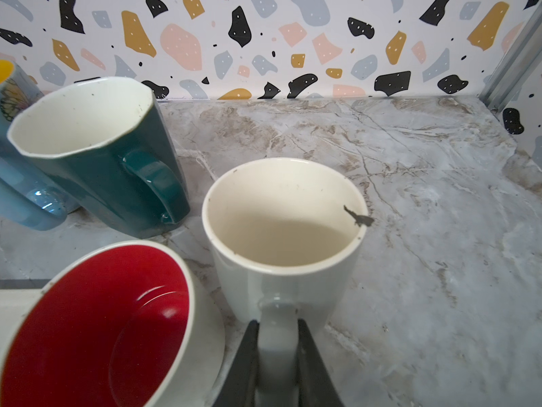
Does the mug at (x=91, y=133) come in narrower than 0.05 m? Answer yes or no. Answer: no
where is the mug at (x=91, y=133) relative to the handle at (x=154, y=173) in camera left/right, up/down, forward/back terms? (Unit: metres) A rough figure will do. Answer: left by 0.08 m, up by 0.03 m, forward by 0.05 m
